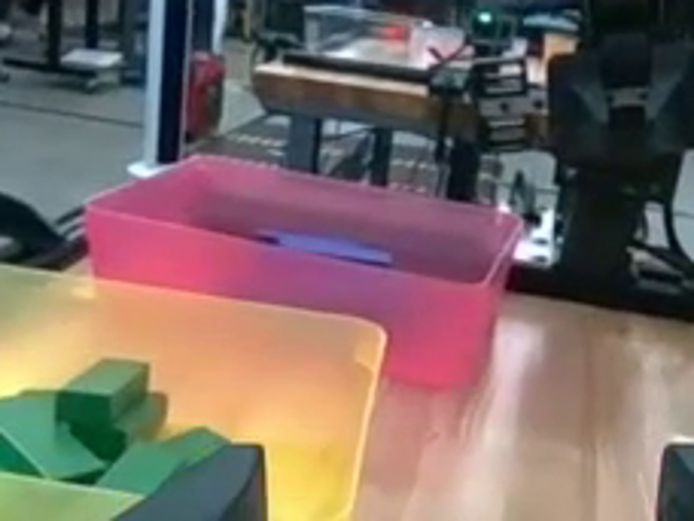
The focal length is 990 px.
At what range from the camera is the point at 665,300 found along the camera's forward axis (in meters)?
0.732

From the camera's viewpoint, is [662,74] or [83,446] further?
[662,74]

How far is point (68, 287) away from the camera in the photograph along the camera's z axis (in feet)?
1.612

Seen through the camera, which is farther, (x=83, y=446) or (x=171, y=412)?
(x=171, y=412)

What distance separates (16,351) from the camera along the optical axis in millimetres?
501

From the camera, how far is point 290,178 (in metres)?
0.753

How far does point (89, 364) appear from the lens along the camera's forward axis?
0.497m

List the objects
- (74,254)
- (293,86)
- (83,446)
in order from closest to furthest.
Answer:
(83,446) → (74,254) → (293,86)

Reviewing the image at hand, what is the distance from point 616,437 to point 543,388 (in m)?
0.064

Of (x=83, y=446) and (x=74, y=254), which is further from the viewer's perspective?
(x=74, y=254)

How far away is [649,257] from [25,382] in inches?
18.48

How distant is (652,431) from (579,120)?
178mm

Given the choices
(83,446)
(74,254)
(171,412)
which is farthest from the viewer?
(74,254)

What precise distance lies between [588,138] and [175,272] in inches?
10.04

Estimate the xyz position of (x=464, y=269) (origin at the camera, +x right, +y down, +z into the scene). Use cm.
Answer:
(8.6, 0.7, 72.2)

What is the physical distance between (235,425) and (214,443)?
0.139 feet

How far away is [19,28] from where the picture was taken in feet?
17.348

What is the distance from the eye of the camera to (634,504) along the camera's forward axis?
465mm

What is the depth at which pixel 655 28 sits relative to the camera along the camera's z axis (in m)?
0.564

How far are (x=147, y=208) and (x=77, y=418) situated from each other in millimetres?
296

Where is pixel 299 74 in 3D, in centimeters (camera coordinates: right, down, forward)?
(-8.2, -32.8, 178.7)

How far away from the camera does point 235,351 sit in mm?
485

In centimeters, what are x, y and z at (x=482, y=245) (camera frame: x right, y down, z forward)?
(9.9, -1.0, 71.5)
